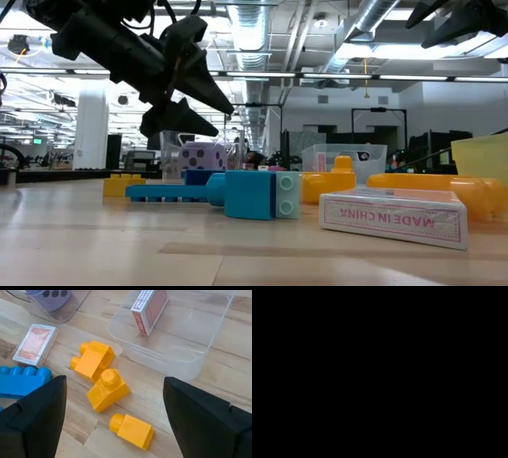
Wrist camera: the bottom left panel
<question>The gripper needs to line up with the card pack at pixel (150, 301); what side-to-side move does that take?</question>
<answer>right: 8 cm</answer>
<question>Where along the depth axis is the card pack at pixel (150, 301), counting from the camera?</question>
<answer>approximately 36 cm</answer>
